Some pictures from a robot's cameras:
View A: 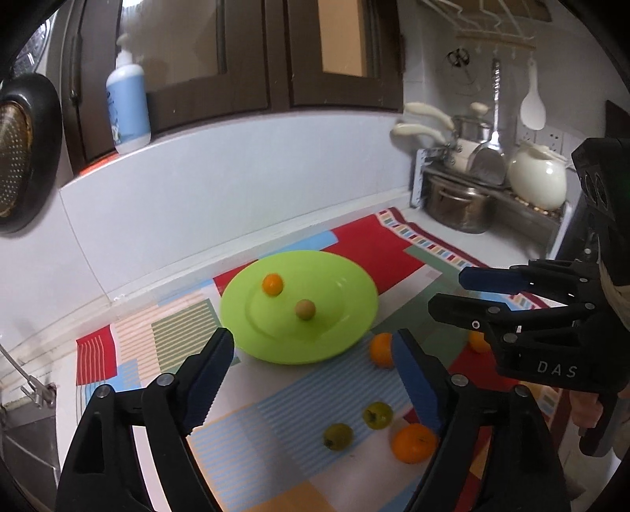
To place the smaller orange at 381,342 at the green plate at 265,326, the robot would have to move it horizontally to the left in the image.
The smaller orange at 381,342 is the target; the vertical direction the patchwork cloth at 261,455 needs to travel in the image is up.
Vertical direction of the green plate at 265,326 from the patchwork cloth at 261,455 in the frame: up
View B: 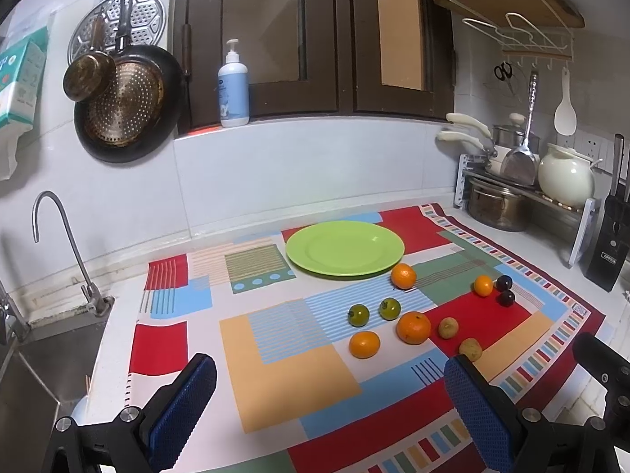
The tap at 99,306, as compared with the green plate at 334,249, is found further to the left in the image.
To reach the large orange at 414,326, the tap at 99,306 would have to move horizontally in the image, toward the right.
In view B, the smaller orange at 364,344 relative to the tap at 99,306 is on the right.
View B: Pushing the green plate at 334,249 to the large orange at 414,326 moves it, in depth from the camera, closer
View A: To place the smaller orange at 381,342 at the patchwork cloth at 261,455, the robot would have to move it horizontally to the left in the image.
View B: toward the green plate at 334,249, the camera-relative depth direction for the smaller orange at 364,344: farther
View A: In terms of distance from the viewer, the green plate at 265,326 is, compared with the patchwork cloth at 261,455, farther.
